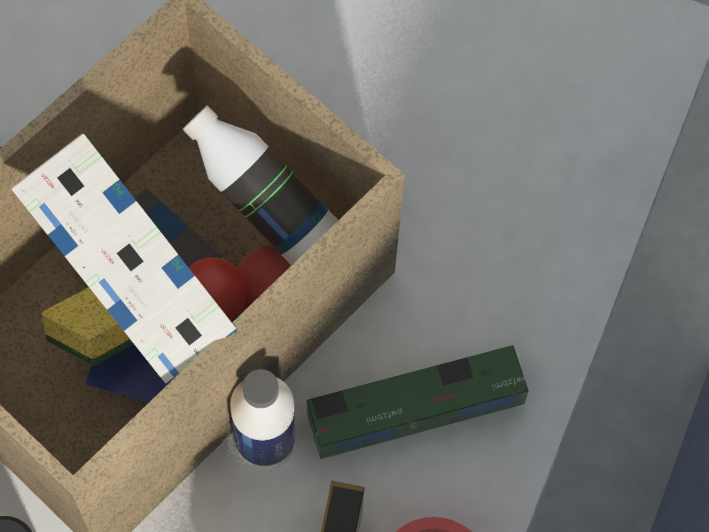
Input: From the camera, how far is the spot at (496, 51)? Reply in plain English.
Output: Depth: 1.88 meters.
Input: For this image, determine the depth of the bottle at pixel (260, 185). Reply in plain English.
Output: Estimated at 1.63 meters.
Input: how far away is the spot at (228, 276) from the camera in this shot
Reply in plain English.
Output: It's 1.63 meters away.
